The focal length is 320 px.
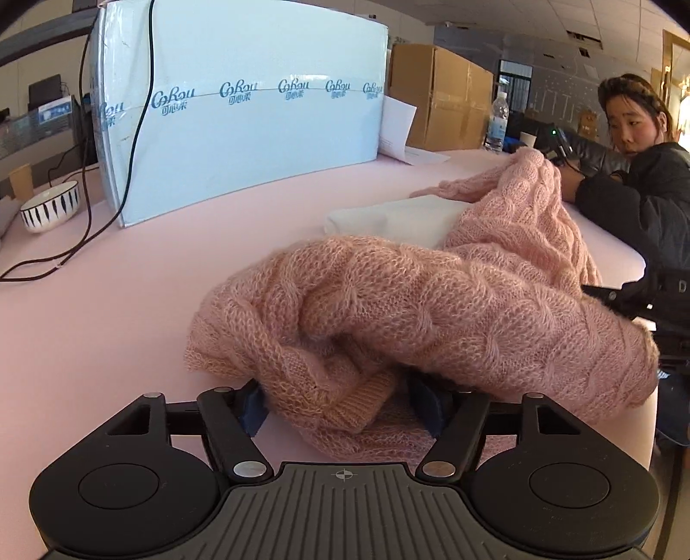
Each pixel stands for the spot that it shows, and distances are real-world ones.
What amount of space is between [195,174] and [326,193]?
0.560 ft

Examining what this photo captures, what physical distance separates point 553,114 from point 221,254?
18.055 ft

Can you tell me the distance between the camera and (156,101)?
0.839 feet

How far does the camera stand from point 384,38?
420 mm

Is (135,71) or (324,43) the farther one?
(324,43)

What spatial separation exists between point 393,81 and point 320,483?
84.4cm

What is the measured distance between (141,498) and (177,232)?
308mm

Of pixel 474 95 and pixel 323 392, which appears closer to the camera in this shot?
pixel 323 392

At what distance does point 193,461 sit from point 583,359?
142mm

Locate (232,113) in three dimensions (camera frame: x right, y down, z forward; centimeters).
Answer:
(-13.9, -22.7, 33.2)

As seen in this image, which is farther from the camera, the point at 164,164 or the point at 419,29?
the point at 419,29

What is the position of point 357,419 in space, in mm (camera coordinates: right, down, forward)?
(5, 46, 116)

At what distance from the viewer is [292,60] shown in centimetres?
34.2

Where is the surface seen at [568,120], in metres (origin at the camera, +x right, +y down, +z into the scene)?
(3.430, -2.725, 3.493)

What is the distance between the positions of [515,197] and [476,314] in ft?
0.417

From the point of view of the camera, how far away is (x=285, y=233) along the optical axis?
301mm

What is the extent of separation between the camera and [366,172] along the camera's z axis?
49.9 centimetres

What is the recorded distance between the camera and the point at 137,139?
0.264 meters

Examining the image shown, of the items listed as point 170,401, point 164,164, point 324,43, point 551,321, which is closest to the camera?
point 551,321

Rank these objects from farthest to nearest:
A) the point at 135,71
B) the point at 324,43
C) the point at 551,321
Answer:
1. the point at 324,43
2. the point at 135,71
3. the point at 551,321

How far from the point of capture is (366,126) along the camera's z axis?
0.507 metres

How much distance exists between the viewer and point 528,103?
378.0 cm

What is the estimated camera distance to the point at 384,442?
0.121 m
